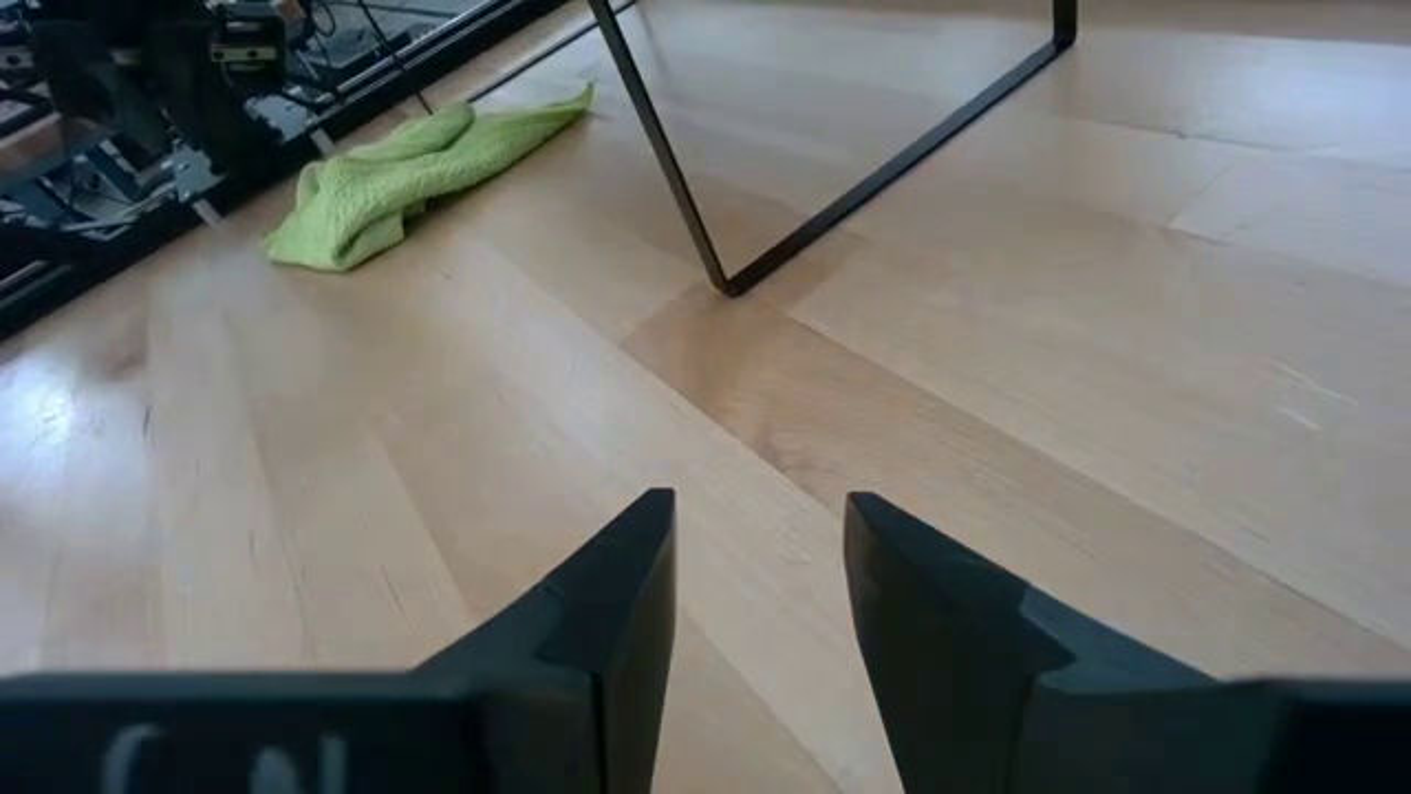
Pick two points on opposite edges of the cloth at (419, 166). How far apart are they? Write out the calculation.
Physical span ~ 19.3 cm
Endpoints: (265, 252), (526, 108)
Span in the image = sqrt((526 - 265)**2 + (252 - 108)**2) = 298 px
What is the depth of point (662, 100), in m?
0.432
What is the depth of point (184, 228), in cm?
58.3
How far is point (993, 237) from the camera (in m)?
0.245
